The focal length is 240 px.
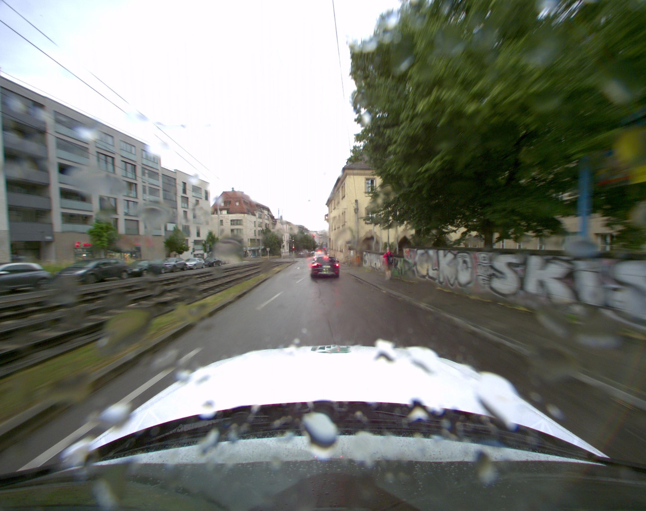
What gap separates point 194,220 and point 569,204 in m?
57.8

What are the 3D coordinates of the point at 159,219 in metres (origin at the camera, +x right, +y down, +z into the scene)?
(-29.63, -6.01, 42.56)

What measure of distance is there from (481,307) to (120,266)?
22.3 m

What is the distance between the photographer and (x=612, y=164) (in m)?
5.31

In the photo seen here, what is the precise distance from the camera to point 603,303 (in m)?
4.32

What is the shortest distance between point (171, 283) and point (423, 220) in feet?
44.5

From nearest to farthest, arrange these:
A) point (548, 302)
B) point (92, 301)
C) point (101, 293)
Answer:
1. point (548, 302)
2. point (92, 301)
3. point (101, 293)

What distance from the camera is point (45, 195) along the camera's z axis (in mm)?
27850

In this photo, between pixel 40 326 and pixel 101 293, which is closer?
pixel 40 326

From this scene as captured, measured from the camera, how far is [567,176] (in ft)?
22.4

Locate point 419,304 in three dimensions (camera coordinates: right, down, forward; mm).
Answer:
(2779, 1485, 7299)

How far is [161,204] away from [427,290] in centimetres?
4866

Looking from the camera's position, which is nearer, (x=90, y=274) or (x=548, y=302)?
(x=548, y=302)

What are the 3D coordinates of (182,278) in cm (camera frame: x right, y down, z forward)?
(-1042, 170, 1741)

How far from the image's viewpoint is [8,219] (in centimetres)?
2404

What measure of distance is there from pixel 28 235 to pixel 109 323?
33902mm

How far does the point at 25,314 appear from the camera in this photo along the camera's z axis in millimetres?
7518

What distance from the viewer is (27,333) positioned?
501 centimetres

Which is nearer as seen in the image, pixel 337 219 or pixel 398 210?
pixel 398 210

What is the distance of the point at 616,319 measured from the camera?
412 cm

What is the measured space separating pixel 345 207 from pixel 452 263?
980 inches

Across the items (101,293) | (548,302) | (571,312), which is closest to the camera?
(571,312)

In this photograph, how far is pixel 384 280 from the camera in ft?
45.5
